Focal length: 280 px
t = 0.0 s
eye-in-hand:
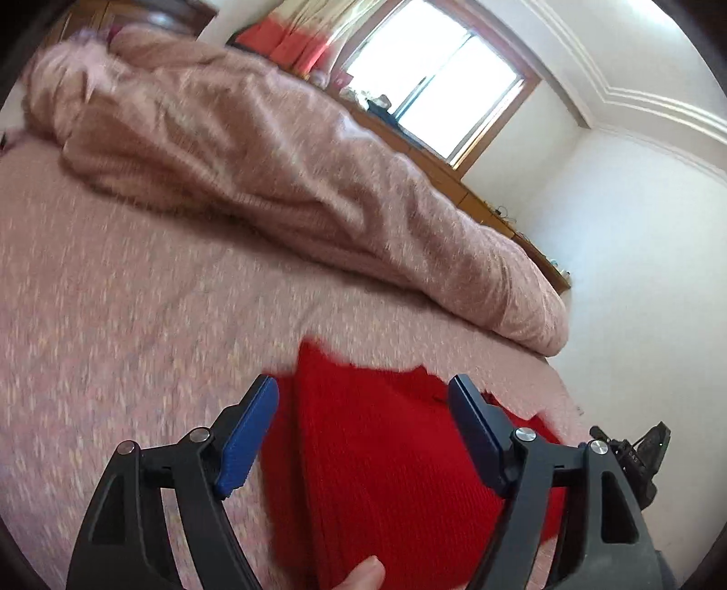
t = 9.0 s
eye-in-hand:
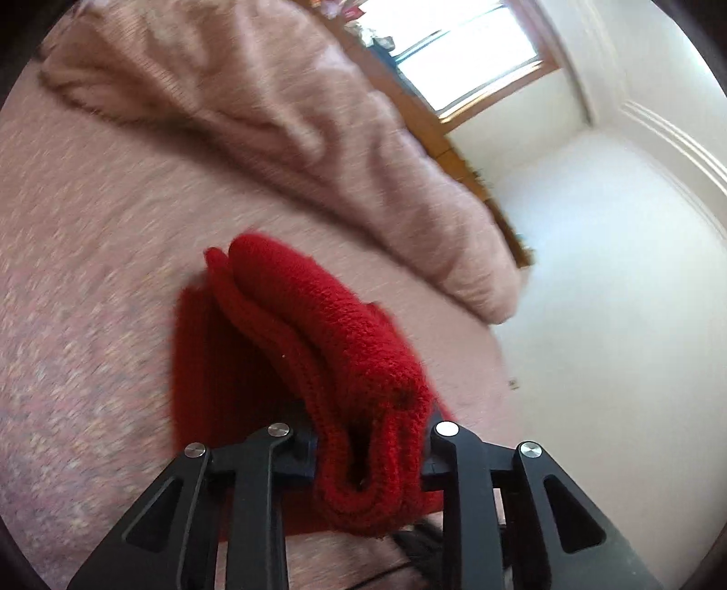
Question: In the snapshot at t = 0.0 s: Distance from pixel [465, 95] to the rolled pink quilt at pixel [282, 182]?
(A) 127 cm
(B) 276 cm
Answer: B

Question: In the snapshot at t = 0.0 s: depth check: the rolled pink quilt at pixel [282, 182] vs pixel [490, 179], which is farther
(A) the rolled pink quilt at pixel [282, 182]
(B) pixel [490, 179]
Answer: B

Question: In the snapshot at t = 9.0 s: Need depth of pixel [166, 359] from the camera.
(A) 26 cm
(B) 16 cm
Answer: B

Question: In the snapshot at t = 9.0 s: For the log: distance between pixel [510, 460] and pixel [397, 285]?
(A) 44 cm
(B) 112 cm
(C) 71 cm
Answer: A

